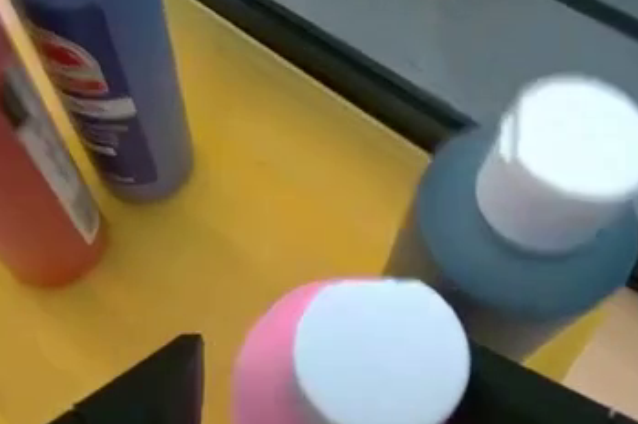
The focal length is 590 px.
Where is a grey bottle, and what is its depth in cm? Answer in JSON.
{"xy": [549, 211], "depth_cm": 10.9}
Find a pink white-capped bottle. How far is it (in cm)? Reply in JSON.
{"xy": [357, 375], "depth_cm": 8.7}
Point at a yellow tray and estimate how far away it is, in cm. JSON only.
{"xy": [236, 211], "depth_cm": 28.8}
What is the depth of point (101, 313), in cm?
26.6
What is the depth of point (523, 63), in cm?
141.9
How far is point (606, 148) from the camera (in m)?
0.106
